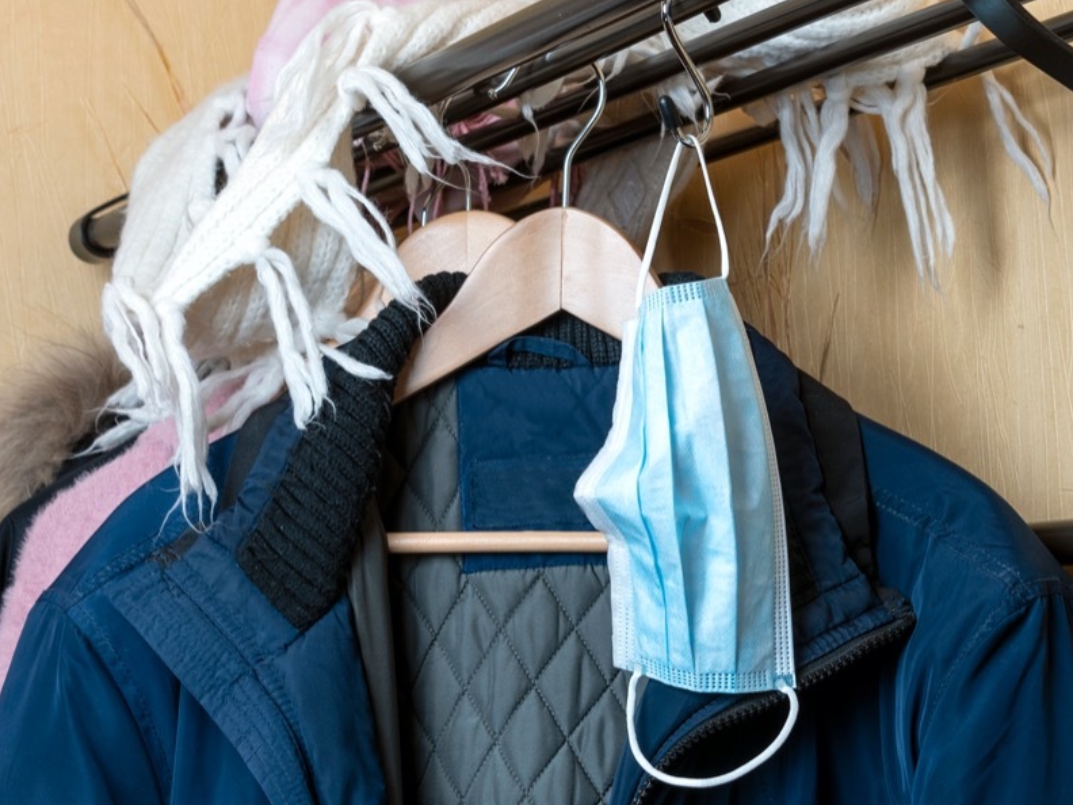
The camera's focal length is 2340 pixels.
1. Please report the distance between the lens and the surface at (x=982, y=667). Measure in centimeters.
approximately 99.9 centimeters
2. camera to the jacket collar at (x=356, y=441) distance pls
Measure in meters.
approximately 1.074 meters
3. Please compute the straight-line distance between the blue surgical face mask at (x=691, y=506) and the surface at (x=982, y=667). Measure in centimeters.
approximately 14.2 centimeters
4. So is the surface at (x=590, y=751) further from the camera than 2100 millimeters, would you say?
nope
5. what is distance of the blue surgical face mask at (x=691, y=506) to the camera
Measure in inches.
approximately 39.2 inches
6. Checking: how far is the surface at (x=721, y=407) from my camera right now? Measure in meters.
approximately 0.997 meters
